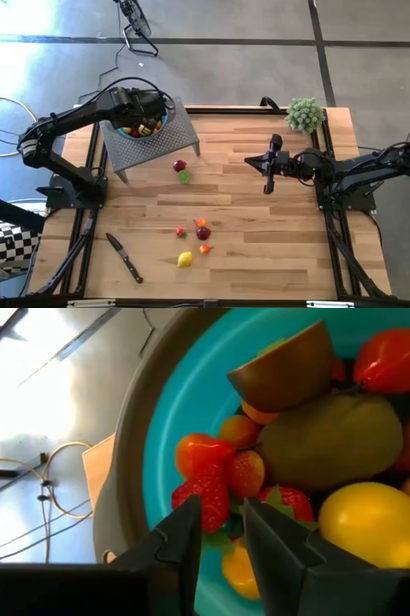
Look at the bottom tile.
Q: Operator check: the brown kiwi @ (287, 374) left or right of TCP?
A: Right.
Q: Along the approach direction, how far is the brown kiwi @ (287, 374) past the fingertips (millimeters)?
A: 32 millimeters.
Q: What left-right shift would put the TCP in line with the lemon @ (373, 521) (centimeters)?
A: Right by 6.2 centimeters.
